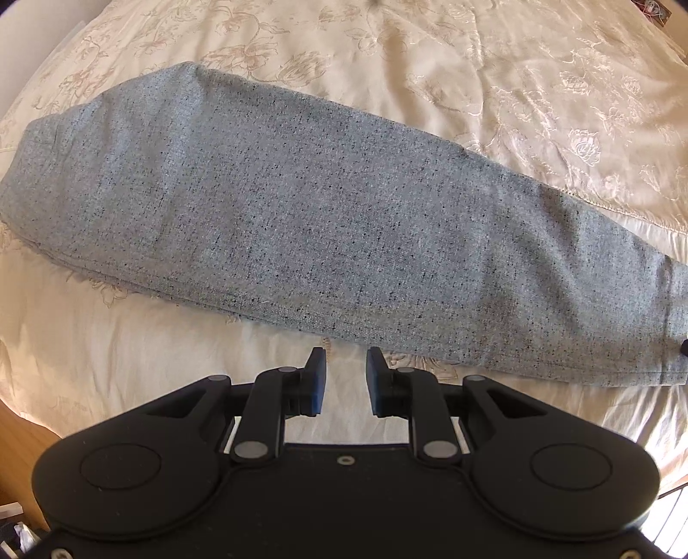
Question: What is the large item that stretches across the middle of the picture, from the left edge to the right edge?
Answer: It is a folded piece of grey, speckled cloth that resembles a pair of pants.

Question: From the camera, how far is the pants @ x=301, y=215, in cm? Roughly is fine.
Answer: ~22 centimetres

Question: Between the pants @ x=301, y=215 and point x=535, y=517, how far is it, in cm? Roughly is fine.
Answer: ~22 centimetres

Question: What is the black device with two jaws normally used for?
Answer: It is normally used for grasping and holding objects.

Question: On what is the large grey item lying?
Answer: The grey item is lying on a cream fabric cover with a floral pattern.

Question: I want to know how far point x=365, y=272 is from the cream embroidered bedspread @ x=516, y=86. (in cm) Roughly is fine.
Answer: ~30 centimetres

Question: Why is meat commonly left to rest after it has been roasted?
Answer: Resting helps the meat retain its juices when it is sliced.

